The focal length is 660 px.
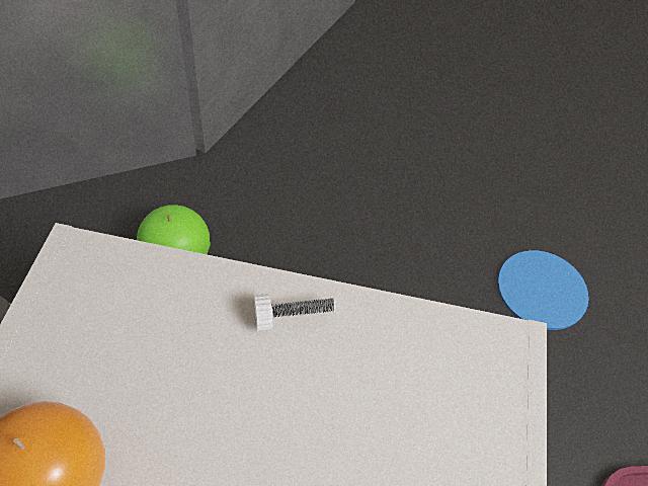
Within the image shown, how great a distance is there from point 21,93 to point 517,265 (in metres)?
0.523

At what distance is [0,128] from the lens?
25.08 inches

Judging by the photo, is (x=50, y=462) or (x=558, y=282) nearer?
(x=50, y=462)

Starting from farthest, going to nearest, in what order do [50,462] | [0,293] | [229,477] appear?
[0,293] → [229,477] → [50,462]

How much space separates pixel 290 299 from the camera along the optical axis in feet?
1.514

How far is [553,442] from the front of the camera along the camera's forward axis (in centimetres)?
59.7

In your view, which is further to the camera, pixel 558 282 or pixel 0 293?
pixel 558 282

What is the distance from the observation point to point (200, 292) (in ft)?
1.509

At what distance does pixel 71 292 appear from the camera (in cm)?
45.3

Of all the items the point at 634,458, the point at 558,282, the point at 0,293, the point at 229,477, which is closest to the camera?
the point at 229,477

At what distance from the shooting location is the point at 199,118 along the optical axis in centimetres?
71.9

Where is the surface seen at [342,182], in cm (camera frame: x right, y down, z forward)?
(2.2, -6.9, 75.6)

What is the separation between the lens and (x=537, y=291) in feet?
2.248

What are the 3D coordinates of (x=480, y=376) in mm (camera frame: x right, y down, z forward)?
(104, 89, 438)

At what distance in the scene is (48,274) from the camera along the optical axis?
459 mm

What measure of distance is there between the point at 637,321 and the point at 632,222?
0.434ft

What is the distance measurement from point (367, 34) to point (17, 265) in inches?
21.35

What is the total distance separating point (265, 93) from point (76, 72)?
26.7 cm

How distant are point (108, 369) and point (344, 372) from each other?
0.500 ft

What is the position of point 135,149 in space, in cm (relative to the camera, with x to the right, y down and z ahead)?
(-20.7, -10.3, 72.2)

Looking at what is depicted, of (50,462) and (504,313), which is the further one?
(504,313)

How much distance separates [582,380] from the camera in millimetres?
635

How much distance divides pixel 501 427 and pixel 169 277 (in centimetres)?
24.5
